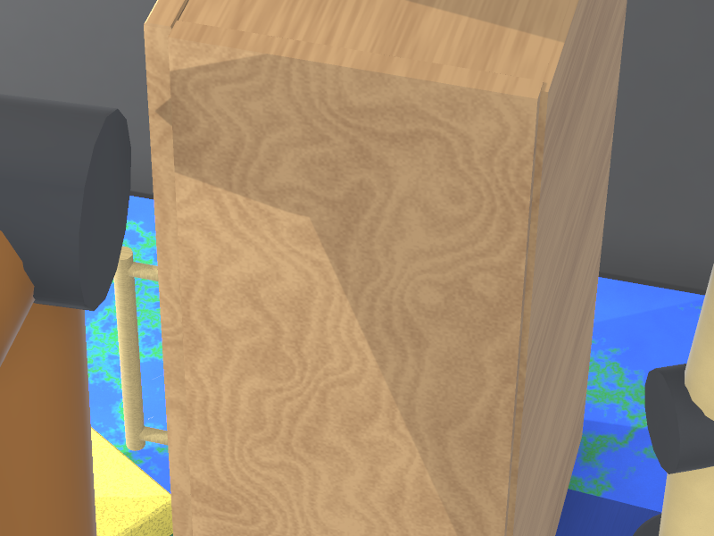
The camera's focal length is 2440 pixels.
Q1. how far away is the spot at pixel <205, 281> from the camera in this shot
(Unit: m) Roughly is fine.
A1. Around 1.2 meters

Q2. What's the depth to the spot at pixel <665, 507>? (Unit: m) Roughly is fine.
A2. Around 1.5 meters

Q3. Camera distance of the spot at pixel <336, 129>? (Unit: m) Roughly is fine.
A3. Around 1.1 meters

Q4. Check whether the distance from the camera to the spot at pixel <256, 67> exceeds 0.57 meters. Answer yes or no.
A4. Yes

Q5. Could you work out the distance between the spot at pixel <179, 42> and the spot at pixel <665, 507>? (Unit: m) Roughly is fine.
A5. Around 0.5 meters

